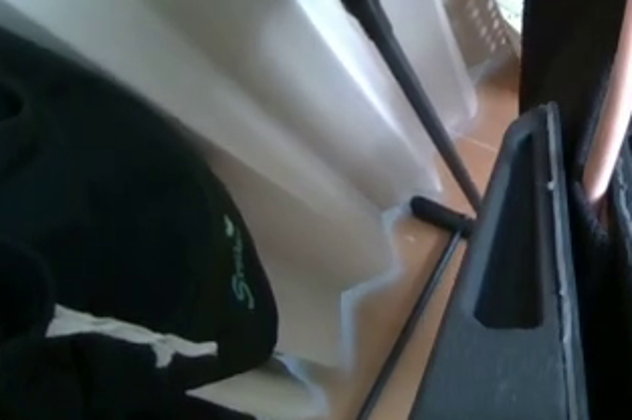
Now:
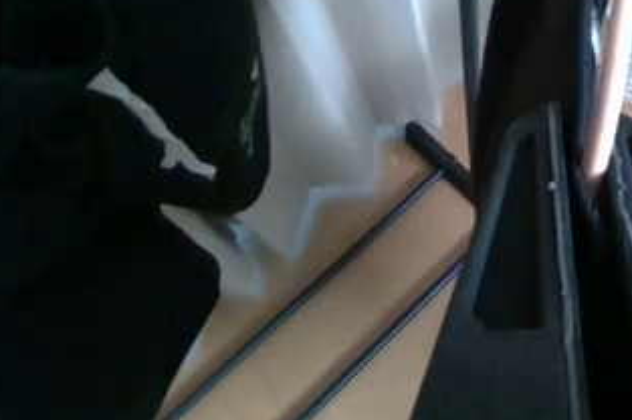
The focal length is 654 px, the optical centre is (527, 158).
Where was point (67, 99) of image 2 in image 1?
[31, 357]
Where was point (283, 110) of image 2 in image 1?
[282, 237]
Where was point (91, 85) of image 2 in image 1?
[50, 333]
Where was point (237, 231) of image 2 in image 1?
[286, 362]
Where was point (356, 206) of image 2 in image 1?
[390, 293]
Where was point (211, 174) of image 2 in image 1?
[213, 350]
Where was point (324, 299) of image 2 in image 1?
[390, 394]
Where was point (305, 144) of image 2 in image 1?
[317, 257]
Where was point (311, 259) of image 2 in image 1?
[365, 360]
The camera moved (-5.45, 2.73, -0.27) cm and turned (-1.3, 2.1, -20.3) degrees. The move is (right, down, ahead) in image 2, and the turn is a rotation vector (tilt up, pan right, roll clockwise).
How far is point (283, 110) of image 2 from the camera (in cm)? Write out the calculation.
In image 1: (282, 237)
Lens distortion: small
Without the rotation = (282, 237) rotated by (1.3, -2.1, 20.3) degrees = (245, 128)
Parallax in x = 245 - 283 = -38 px
Pixels from centre = 245 - 527 = -282 px
Depth = (focal length * move right - pixels from centre * move ahead) / parallax = (654 * (-5.45) - (-282) * (-0.27)) / (-38) = (-3564.3 - 76.14) / (-38) = -3640.44 / (-38) = 95.8 cm
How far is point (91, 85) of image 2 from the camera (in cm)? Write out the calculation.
In image 1: (50, 333)
Lens distortion: small
Without the rotation = (50, 333) rotated by (1.3, -2.1, 20.3) degrees = (-16, 138)
Parallax in x = -16 - 91 = -107 px
Pixels from centre = -16 - 527 = -543 px
Depth = (focal length * move right - pixels from centre * move ahead) / parallax = (654 * (-5.45) - (-543) * (-0.27)) / (-107) = (-3564.3 - 146.61) / (-107) = -3710.91 / (-107) = 34.7 cm
